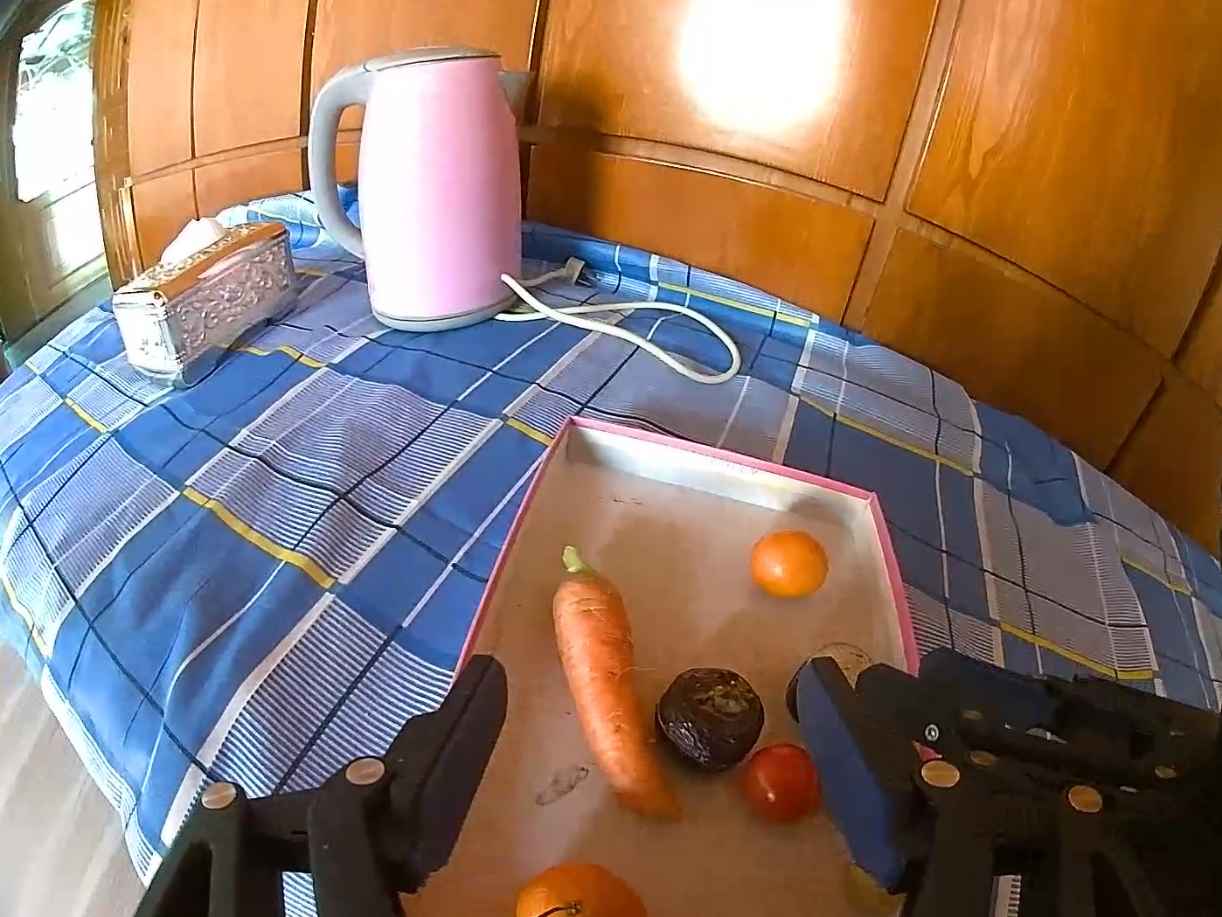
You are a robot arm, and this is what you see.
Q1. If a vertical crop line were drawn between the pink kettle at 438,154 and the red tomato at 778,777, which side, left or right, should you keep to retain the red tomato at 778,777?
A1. right

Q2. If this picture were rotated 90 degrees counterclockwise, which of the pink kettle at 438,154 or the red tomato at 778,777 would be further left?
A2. the pink kettle

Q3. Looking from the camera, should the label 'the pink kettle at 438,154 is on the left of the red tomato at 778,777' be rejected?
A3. no

